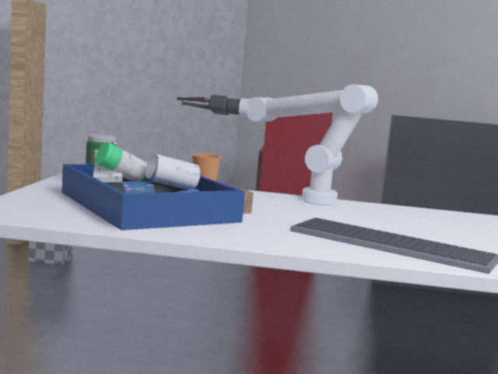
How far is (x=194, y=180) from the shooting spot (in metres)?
1.572

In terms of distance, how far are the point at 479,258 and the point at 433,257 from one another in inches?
3.72

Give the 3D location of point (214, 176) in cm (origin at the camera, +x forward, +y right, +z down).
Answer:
(176.3, -9.5, -2.9)

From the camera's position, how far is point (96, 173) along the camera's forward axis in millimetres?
1558

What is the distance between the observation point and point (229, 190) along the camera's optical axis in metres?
1.512

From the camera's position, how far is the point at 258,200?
1778 millimetres

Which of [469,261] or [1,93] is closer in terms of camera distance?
[469,261]

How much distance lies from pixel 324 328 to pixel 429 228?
1276 millimetres

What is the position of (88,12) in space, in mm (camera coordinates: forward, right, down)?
(4406, -1105, -1196)

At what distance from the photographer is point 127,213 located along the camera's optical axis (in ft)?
4.355

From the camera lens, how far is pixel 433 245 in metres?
1.362

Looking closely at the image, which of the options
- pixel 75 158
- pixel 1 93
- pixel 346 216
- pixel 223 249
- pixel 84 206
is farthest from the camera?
pixel 75 158

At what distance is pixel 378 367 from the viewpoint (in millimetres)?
2436

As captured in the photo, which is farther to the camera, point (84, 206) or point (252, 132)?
point (252, 132)

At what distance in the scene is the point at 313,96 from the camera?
183.5 cm

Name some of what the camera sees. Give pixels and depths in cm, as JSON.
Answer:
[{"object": "keyboard", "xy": [399, 245], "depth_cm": 134.3}, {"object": "can", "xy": [173, 172], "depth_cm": 154.1}]

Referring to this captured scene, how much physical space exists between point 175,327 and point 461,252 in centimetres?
157.2

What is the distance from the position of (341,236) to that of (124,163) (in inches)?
21.90
